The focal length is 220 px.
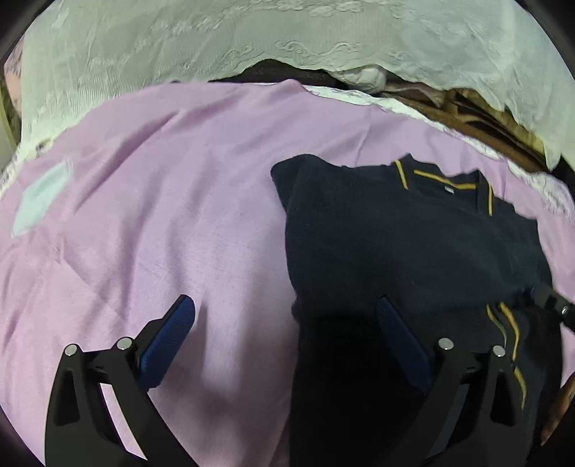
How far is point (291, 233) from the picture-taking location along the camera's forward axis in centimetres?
14.2

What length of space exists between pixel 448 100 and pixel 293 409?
606 millimetres

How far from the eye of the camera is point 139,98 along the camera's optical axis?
27.9cm

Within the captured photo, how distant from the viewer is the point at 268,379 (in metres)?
0.098

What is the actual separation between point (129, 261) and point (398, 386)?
19.0 centimetres

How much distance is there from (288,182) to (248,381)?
139 mm

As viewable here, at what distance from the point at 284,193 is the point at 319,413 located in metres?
0.148

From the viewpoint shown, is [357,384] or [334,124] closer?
[357,384]

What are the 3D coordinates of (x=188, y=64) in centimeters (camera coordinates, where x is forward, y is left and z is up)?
(34.2, 21.4, 37.9)

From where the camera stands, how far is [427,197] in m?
0.175

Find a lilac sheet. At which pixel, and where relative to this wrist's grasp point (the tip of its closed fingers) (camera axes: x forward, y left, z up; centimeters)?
(162, 216), offset (2.7, 9.9, 5.0)

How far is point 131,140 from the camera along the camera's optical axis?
7.25 inches

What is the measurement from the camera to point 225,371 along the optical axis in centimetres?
9.8

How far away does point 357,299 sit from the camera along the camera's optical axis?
0.114 metres

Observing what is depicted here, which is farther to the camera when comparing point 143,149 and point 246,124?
point 246,124

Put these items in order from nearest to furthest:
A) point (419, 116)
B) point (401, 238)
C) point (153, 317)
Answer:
point (153, 317) < point (401, 238) < point (419, 116)

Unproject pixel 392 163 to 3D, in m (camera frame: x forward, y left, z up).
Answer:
(0.200, -0.112, 0.074)

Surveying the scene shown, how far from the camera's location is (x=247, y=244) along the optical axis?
0.487 ft

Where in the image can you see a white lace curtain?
[288,36]
